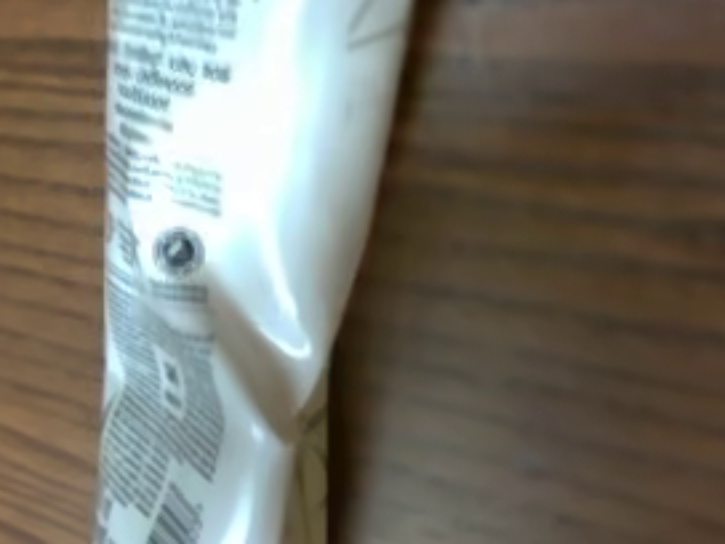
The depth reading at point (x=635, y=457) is 0.18 m.
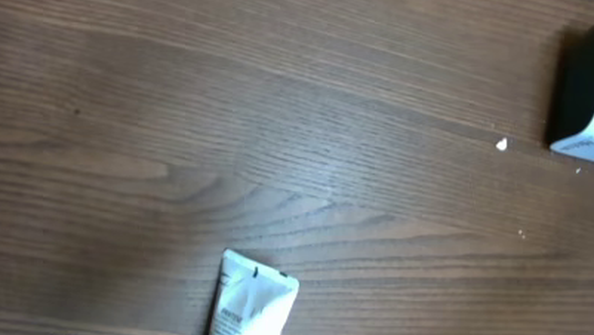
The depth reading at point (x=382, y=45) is 0.41 m.
